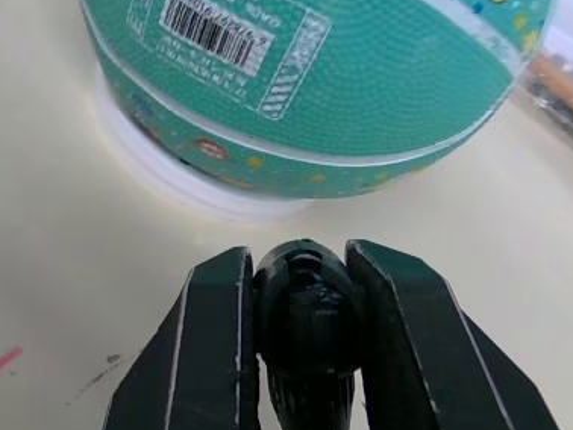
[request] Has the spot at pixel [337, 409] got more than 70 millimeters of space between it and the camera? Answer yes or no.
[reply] Yes.
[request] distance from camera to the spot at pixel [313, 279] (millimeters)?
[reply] It's roughly 86 millimeters from the lens.
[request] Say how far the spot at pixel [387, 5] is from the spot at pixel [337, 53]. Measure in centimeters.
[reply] I get 1.6 centimeters.
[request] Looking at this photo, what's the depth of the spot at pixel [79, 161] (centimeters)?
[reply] I'd estimate 21.2 centimeters.
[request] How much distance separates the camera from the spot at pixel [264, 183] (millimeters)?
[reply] The spot at pixel [264, 183] sits about 191 millimeters away.
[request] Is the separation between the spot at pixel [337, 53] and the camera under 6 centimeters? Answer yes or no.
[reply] No.
